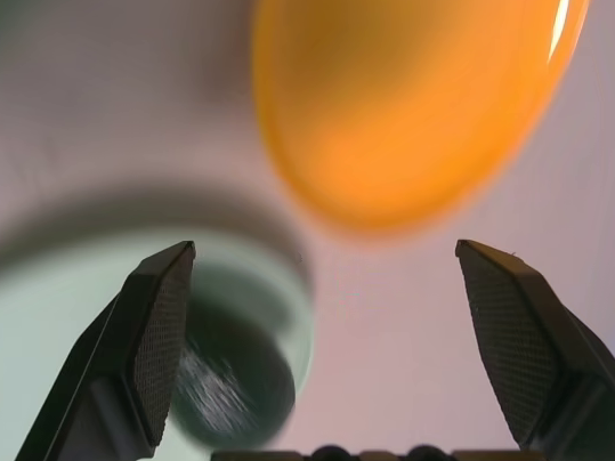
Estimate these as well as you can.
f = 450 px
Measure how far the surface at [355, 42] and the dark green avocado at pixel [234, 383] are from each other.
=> ~141mm
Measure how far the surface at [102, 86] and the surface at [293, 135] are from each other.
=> ~72mm
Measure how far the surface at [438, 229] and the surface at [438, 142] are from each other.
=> ~64mm
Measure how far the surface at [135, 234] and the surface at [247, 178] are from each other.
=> ~50mm
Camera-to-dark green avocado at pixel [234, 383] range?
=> ~172mm
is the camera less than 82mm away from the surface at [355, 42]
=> nope
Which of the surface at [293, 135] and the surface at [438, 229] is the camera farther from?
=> the surface at [438, 229]
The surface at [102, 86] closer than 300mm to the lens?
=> yep
